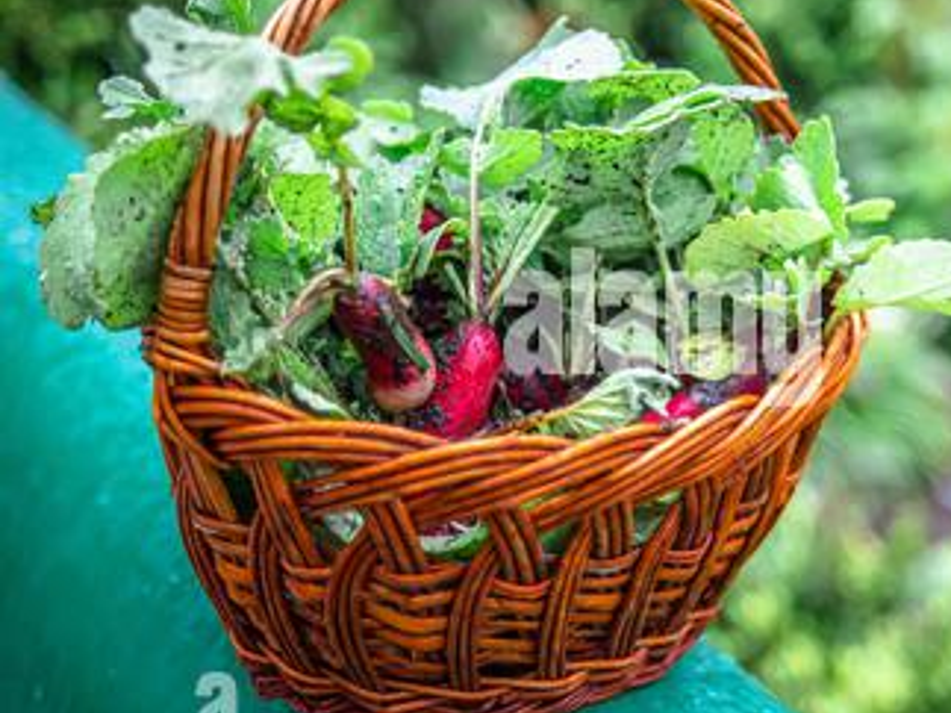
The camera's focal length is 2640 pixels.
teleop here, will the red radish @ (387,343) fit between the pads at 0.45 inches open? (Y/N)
N
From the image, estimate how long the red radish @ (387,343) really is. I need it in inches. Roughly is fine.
~2 inches
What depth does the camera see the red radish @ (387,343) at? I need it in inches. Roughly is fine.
~41 inches
